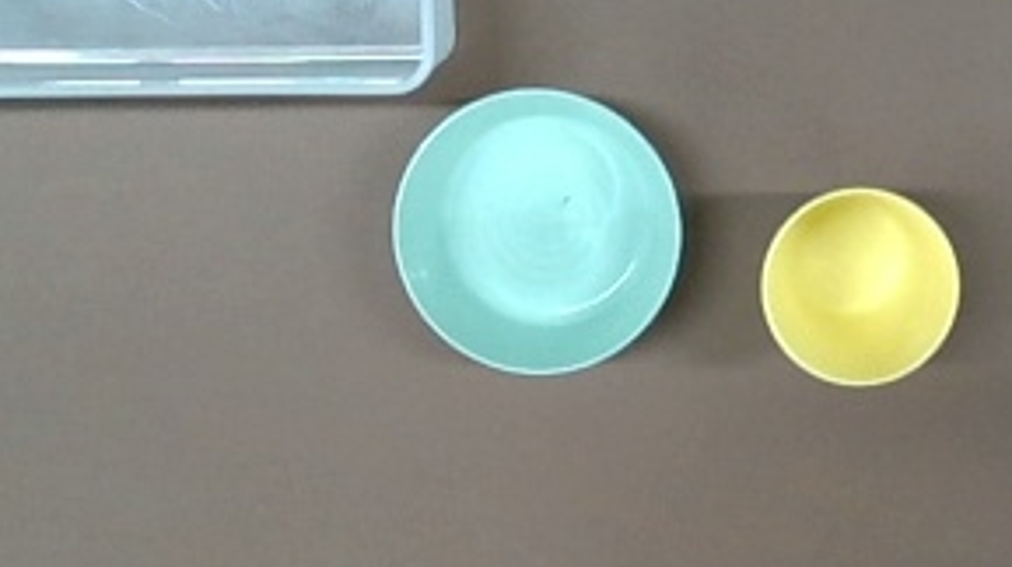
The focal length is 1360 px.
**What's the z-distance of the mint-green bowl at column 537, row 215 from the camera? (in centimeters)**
Depth: 60.6 centimeters.

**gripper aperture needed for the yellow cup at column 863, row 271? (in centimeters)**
Around 7.7 centimeters, I'd say.

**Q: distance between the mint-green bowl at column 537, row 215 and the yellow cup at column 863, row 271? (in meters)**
The distance is about 0.148 meters.

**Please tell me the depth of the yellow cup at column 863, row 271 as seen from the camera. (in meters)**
I'd say 0.564 meters.

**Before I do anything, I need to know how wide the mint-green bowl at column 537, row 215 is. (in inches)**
About 4.8 inches across.

